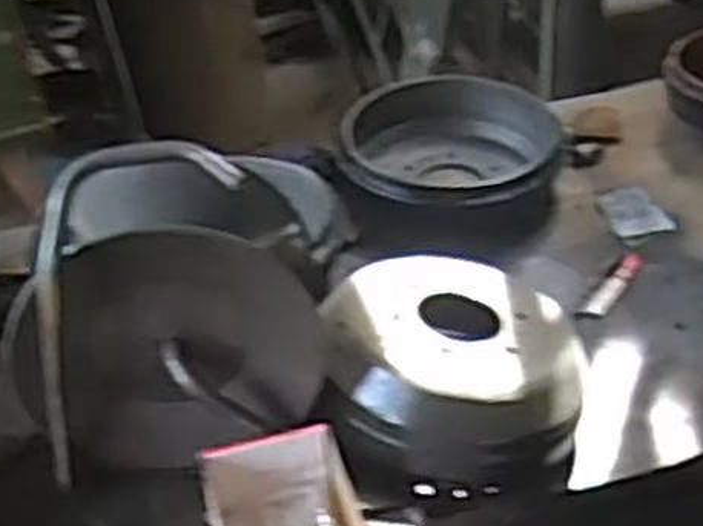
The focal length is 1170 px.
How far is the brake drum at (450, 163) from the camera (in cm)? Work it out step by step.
Opposite edges: (335, 163), (564, 163)
Physical size ≈ 31.5 cm
Size in the image = 564 - 335 = 229 px
Depth = focal length · physical size / size in the image = 1170 · 31.5 / 229 = 160.9 cm
